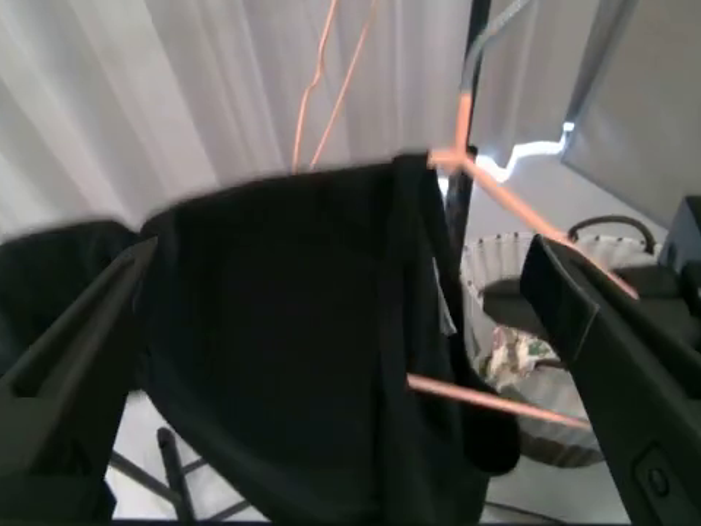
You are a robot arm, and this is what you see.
Estimate depth: the surface at (498, 62). A rough figure will do. About 1.4 meters
State how much farther from the camera the surface at (392, 89) is than the surface at (213, 126). A rough figure will do. About 0.2 meters
Is the surface at (130, 193) nearer the camera than the surface at (362, 143), or is it the reverse? The surface at (130, 193)
